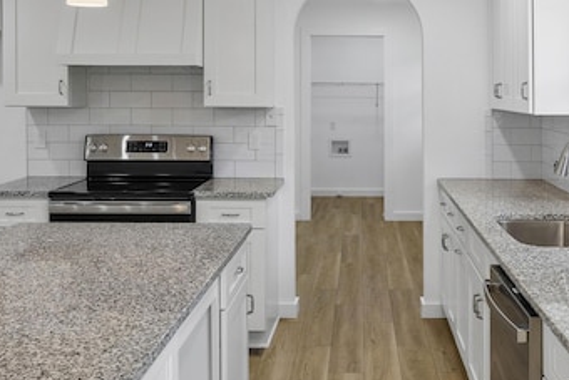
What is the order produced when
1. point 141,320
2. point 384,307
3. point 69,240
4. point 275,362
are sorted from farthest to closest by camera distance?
point 384,307 > point 275,362 > point 69,240 > point 141,320

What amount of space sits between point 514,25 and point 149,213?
211cm

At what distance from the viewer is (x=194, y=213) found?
4515 mm

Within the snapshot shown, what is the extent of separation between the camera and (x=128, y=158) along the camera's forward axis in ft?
16.7

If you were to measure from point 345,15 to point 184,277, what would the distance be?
23.0ft

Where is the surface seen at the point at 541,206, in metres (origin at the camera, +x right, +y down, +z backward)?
(1.19, 0.08, -3.78)

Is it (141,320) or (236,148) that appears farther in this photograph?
(236,148)

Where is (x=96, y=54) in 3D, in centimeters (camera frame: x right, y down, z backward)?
(-102, -74, -466)

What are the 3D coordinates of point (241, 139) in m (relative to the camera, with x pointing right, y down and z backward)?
(-0.25, -0.30, -5.09)

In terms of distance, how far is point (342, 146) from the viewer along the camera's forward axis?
10919mm

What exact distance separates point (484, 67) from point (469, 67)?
0.30 feet

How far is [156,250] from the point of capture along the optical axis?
282 cm

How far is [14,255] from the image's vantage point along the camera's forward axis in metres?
2.74

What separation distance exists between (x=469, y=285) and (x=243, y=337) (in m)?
1.06

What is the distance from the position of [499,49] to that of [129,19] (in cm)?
205

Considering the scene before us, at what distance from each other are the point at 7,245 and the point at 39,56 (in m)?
2.15

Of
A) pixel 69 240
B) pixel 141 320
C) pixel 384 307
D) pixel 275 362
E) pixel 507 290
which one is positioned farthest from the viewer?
pixel 384 307

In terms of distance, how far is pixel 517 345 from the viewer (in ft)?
7.28

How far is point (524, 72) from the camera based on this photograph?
151 inches

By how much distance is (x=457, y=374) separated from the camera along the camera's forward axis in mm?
4106

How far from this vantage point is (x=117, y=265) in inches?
101

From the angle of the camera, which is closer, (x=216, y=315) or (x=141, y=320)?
(x=141, y=320)

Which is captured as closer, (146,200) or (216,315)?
(216,315)
